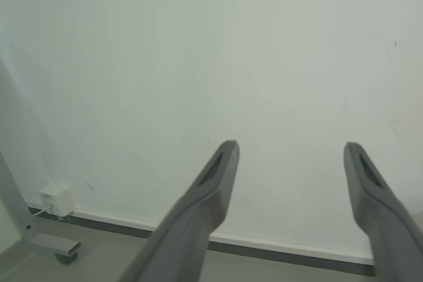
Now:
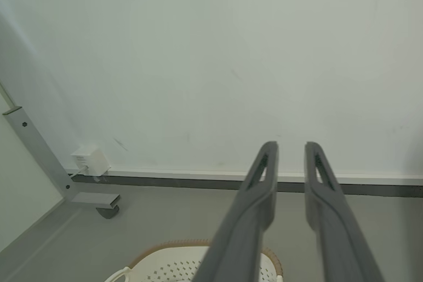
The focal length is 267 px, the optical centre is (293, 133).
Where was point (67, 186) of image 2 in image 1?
[28, 226]
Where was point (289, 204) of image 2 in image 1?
[252, 271]
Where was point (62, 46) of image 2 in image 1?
[49, 90]
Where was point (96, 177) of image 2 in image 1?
[60, 217]
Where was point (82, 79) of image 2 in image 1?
[63, 122]
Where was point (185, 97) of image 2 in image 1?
[162, 154]
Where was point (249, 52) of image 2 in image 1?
[229, 124]
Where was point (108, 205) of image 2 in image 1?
[66, 252]
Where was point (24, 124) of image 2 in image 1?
out of view
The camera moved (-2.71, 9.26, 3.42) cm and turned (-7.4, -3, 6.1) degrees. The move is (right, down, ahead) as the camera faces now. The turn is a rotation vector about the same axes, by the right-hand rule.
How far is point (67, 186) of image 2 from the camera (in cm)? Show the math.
Match in image 1: (28, 226)
Lens distortion: too large to triangulate
Depth by eye ~ 79.8 cm
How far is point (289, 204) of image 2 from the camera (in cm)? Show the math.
Match in image 1: (252, 271)
Lens distortion: small
Without the rotation = (252, 271) rotated by (7.4, 3, -6.1) degrees = (280, 232)
Parallax in y = 232 - 204 = 28 px
Pixels from centre = 232 - 133 = 99 px
Depth = (focal length * move down - pixels from centre * move ahead) / parallax = (267 * 9.26 - 99 * 3.42) / 28 = (2472.42 - 338.58) / 28 = 2133.84 / 28 = 76.2 cm
